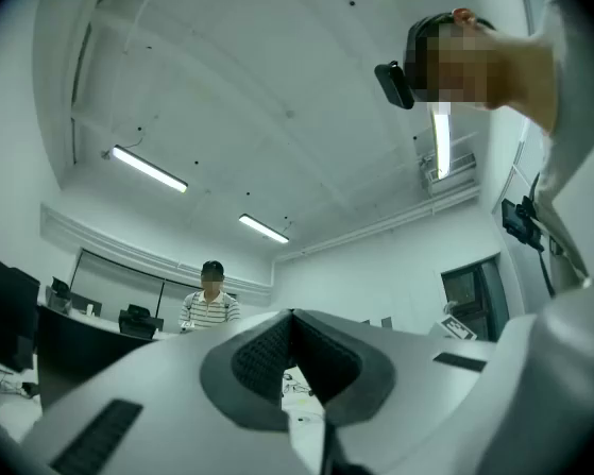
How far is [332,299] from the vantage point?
11.001 ft

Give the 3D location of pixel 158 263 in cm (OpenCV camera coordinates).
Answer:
(-257.2, 50.5, 241.3)

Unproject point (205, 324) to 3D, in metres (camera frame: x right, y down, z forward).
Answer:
(-0.731, 0.717, 1.107)

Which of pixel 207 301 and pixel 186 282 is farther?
pixel 186 282

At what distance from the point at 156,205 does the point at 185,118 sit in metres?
2.13

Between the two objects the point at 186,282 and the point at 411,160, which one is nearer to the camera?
the point at 411,160

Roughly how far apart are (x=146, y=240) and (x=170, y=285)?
1.06 m

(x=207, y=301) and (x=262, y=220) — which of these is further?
(x=262, y=220)

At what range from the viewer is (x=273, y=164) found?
2.47 metres

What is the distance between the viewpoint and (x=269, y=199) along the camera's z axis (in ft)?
10.43

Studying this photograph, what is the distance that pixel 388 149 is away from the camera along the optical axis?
220.4 centimetres

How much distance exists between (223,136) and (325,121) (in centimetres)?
147.4

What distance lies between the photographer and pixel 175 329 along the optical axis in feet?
8.38

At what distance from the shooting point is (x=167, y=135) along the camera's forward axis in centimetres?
174.5

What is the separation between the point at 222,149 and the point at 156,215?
2.14m

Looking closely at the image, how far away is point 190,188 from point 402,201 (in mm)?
4315

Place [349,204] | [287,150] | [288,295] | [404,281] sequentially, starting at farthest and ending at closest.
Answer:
[288,295] > [349,204] > [404,281] > [287,150]

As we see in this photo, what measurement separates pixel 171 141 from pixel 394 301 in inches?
183.05

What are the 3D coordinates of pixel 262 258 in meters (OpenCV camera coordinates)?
(-0.987, 0.626, 4.592)

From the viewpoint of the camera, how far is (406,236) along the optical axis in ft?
9.40

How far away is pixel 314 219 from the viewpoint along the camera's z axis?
3823 millimetres

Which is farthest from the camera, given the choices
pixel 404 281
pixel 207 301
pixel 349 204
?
pixel 349 204

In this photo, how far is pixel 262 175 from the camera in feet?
8.74
